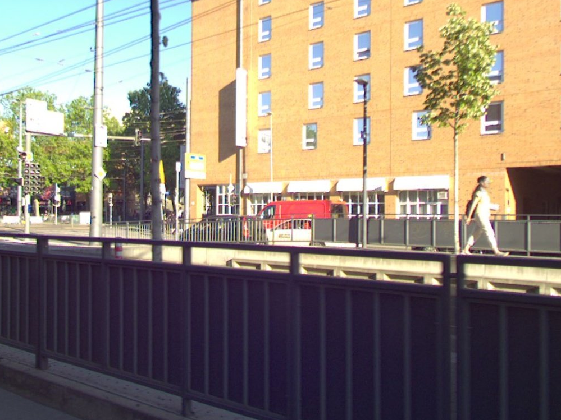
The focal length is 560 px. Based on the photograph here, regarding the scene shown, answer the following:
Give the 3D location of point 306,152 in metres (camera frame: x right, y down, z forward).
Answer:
(1.71, -3.96, 40.30)

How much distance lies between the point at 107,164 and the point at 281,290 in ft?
213

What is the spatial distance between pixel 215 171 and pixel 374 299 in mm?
36137

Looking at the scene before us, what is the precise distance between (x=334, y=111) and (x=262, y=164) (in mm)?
6706

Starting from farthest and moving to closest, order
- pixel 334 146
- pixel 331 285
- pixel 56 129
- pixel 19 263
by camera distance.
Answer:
pixel 334 146 > pixel 56 129 > pixel 19 263 > pixel 331 285

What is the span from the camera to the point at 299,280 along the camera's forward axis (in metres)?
12.8

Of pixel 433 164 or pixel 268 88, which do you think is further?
pixel 268 88

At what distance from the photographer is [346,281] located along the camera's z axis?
1220cm

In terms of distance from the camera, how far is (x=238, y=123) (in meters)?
42.4

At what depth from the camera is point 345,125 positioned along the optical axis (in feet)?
127

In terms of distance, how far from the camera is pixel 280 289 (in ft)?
34.8

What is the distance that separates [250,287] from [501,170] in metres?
26.4

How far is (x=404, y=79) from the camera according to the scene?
36.7m

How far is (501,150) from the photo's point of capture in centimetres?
3358

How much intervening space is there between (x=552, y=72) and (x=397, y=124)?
8.45 m

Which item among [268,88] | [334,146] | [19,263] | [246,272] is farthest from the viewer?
[268,88]

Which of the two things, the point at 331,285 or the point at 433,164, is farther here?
the point at 433,164

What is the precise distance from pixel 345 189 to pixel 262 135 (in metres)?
8.08

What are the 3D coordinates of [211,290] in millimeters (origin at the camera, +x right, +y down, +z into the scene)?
(-1274, 1442, 10256)

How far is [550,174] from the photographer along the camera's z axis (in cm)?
3962

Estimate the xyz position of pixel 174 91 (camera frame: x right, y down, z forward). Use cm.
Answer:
(-1426, -1557, 7436)

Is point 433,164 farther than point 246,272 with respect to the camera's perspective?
Yes

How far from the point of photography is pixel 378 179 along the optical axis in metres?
37.4
